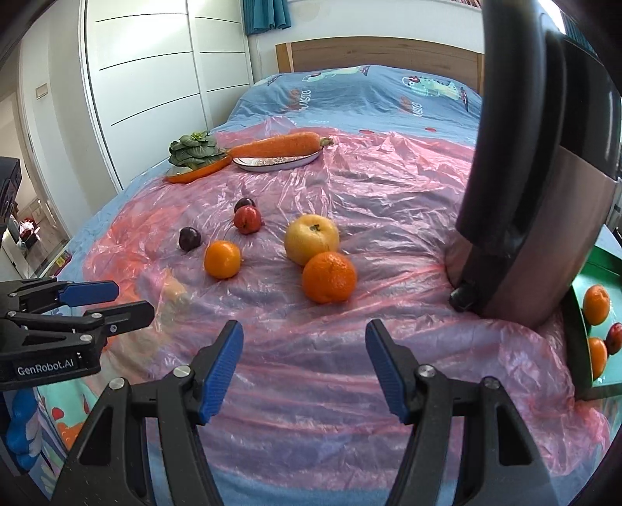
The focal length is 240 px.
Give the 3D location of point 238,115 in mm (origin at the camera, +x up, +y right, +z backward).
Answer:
(729, -329, -1011)

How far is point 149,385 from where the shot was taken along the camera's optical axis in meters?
0.067

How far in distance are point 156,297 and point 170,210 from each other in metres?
0.173

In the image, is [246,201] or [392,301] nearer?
[392,301]

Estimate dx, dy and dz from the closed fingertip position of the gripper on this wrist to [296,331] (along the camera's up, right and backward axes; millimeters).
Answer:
(-15, -6, -40)

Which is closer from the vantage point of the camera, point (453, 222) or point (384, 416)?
point (384, 416)

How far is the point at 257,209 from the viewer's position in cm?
27.6

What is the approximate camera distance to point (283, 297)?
8.00 inches

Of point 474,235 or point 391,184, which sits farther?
point 391,184

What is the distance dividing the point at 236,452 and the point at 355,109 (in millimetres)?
1082

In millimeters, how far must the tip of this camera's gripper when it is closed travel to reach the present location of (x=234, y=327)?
40

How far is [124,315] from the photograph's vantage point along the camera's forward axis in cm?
11.7

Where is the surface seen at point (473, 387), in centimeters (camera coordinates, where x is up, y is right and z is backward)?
(-4.7, 6.3, -6.3)

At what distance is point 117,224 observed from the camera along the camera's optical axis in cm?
34.4

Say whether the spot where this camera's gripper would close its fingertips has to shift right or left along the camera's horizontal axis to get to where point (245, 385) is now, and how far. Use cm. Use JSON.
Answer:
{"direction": "left", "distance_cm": 4.2}

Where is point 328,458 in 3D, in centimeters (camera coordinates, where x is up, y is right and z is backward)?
(-11.7, 1.5, -10.5)

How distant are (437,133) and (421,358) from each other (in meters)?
0.726

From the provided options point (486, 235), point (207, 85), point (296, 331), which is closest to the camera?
point (486, 235)

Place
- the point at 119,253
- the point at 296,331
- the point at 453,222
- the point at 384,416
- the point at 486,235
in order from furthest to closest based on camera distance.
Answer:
the point at 119,253
the point at 453,222
the point at 296,331
the point at 384,416
the point at 486,235

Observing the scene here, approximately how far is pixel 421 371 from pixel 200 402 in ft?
0.251

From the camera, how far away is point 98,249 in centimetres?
26.7

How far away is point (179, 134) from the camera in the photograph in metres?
1.052

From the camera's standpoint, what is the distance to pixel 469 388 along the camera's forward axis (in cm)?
6.3

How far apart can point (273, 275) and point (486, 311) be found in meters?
0.196

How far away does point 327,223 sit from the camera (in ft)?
0.734

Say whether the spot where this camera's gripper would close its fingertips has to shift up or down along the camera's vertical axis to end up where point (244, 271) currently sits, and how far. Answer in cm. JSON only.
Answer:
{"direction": "up", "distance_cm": 2.7}

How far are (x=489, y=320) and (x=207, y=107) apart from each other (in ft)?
5.305
